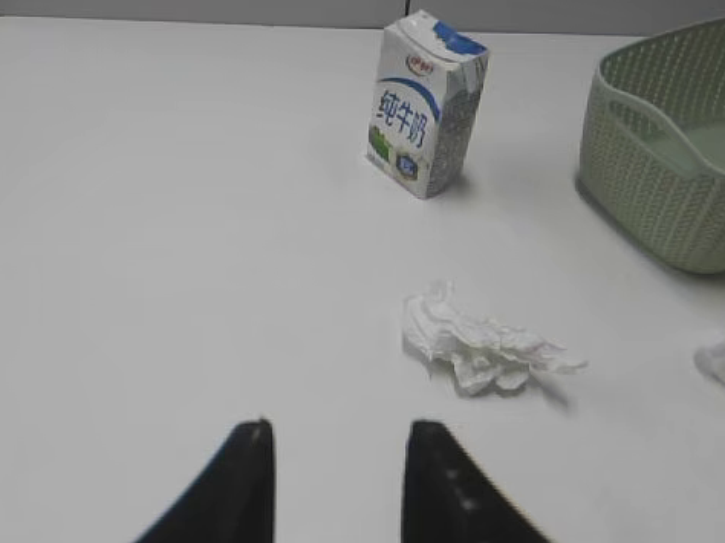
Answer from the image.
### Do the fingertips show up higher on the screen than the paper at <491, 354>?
No.

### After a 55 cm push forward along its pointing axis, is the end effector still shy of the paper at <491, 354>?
no

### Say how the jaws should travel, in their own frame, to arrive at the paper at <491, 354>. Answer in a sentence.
The gripper should go 8.5 cm right, 10.7 cm down and 25.3 cm forward.

